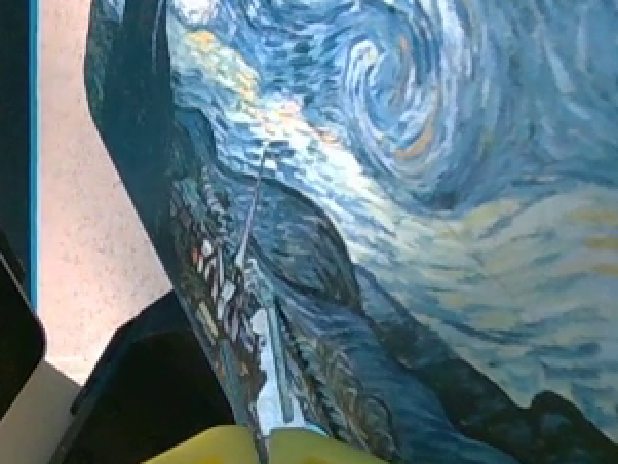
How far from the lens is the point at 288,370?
119mm

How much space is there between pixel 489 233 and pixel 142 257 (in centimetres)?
34.9

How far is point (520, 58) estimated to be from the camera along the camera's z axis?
7.2 cm

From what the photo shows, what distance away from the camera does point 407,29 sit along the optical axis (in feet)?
0.283

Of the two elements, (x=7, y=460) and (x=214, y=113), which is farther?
(x=7, y=460)

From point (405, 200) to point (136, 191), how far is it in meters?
0.098

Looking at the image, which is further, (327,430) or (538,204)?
(327,430)

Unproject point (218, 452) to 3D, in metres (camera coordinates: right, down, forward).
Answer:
(-0.009, 0.023, 0.085)

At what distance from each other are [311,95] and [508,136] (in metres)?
0.037

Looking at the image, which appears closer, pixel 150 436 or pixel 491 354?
pixel 491 354

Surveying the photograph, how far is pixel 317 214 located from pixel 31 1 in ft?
2.097

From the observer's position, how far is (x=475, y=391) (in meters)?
0.082

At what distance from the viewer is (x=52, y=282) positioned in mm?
607

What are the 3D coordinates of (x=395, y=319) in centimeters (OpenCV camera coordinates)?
(1.0, 1.0, 9.4)

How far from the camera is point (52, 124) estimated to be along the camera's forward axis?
578mm

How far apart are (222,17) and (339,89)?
0.037 metres

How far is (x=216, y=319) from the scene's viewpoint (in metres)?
0.141

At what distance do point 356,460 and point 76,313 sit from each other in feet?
1.591

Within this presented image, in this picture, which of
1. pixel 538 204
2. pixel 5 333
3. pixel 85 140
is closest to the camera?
pixel 538 204

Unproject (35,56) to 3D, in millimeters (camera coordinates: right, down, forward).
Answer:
(-234, -150, 666)

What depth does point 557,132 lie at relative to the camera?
69 mm

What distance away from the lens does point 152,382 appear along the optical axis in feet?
0.665

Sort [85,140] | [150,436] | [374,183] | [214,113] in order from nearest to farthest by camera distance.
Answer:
[374,183] → [214,113] → [150,436] → [85,140]
